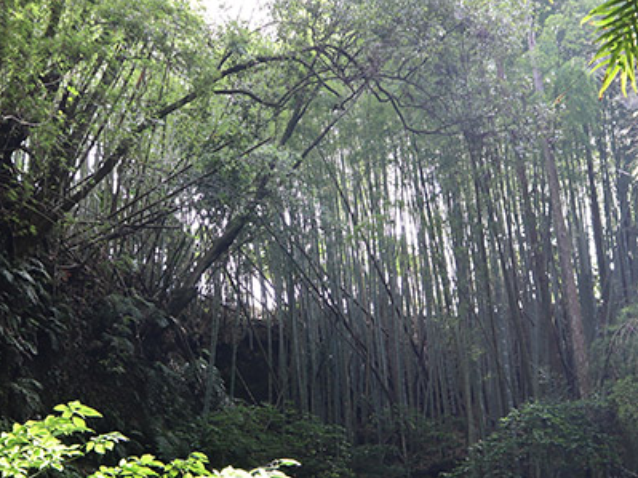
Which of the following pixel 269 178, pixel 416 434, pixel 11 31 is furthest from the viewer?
pixel 416 434

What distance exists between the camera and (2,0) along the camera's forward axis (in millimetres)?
4836

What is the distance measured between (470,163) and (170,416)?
13.6 feet

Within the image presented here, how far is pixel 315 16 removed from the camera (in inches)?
304

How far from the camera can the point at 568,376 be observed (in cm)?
948

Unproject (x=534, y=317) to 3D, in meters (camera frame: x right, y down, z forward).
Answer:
(2.42, 0.90, 9.53)

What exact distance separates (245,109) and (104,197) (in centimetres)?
148

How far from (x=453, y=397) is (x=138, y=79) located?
513 cm

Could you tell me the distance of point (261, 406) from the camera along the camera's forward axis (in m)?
7.97

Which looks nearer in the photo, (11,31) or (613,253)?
(11,31)

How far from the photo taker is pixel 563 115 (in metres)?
9.85

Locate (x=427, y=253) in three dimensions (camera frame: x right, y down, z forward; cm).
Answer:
(119, 17, 933)

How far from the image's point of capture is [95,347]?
22.2 ft

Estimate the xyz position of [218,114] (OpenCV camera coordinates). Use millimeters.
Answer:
(-882, -1069, 7401)

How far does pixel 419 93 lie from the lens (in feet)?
28.8

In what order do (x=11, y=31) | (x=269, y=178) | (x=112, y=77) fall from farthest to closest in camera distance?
(x=269, y=178), (x=112, y=77), (x=11, y=31)

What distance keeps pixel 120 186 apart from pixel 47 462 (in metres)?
5.15

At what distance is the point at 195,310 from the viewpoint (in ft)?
29.4

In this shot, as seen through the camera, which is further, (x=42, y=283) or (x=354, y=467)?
(x=354, y=467)

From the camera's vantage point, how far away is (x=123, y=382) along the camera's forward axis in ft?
22.8

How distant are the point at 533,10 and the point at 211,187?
4209 millimetres

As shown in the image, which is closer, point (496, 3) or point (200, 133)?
point (200, 133)

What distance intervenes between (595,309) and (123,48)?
21.5ft
